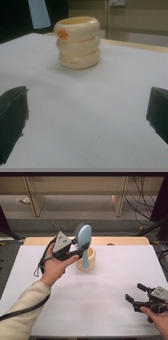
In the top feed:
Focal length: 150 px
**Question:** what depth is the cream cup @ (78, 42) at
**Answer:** about 316 millimetres

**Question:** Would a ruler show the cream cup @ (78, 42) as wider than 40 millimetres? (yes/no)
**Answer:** yes

